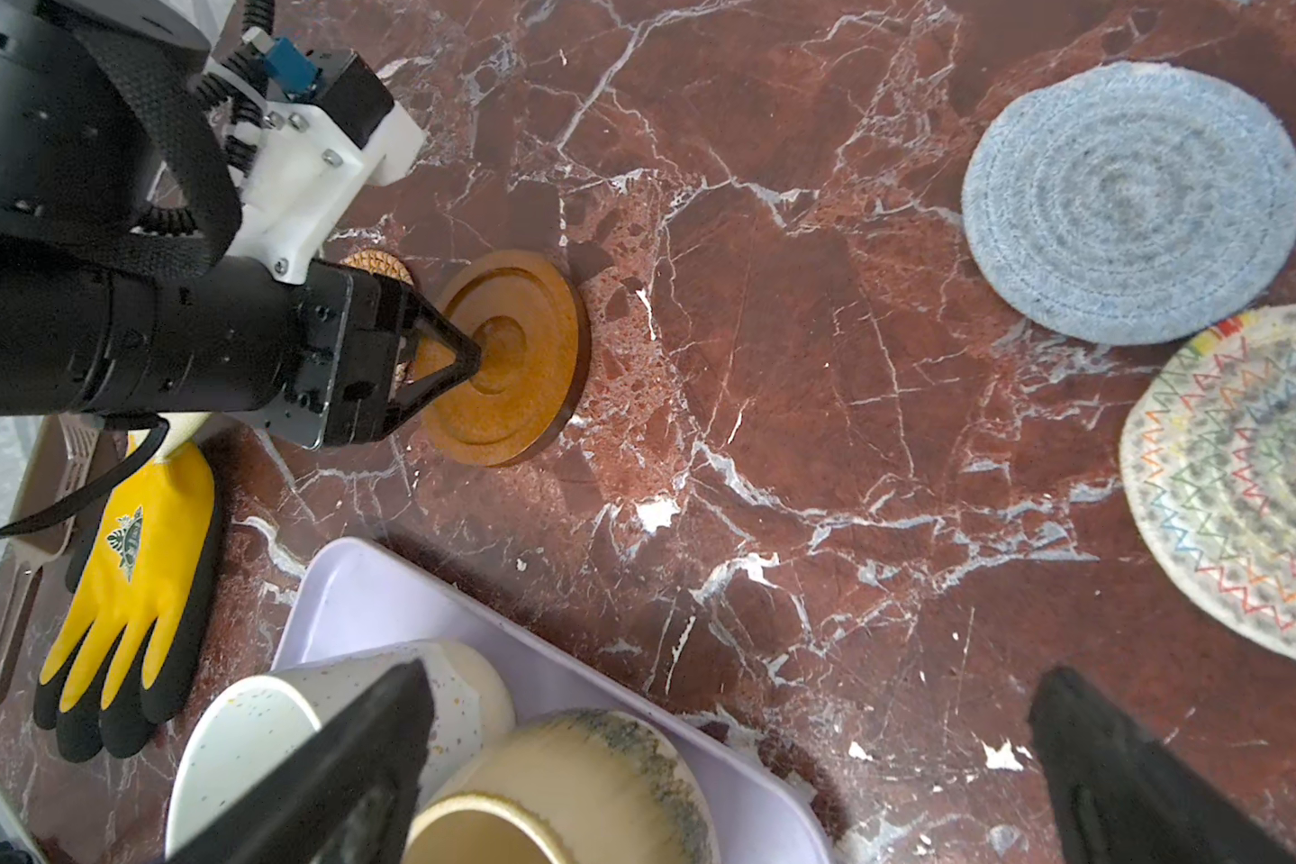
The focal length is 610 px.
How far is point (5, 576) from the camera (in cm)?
47.0
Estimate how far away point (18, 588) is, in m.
0.440
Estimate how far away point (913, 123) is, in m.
0.273
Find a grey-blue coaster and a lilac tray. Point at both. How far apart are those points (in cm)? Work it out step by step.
Grey-blue coaster: pixel (1132, 193), depth ≈ 22.8 cm
Lilac tray: pixel (369, 602), depth ≈ 32.9 cm
Difference in the image plane ≈ 38.9 cm
Depth difference = 32.9 - 22.8 = 10.1 cm
Total distance = sqrt(difference in the image plane^2 + depth difference^2) = sqrt(38.9^2 + 10.1^2) = 40.2 cm
